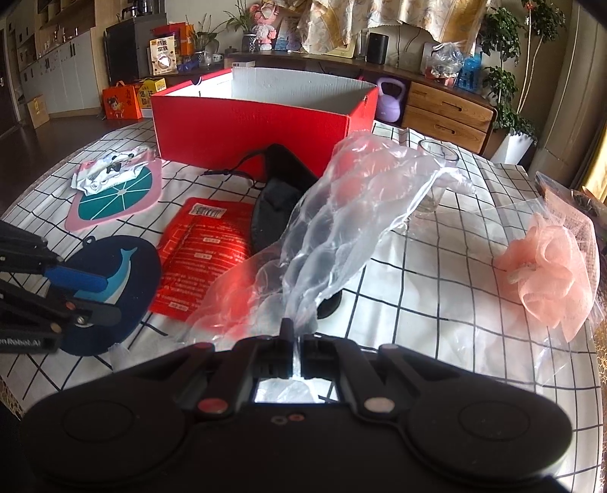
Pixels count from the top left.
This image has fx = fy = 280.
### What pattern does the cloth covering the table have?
Dark grid lines on white

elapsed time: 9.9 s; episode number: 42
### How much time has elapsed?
9.9 s

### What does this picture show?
A black robotic gripper holds clear bubbled plastic wrap over a cloth-covered table with a red box and various other items, in a furnished room.

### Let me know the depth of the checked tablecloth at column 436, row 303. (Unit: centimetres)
~23.3 cm

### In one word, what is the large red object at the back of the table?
Box

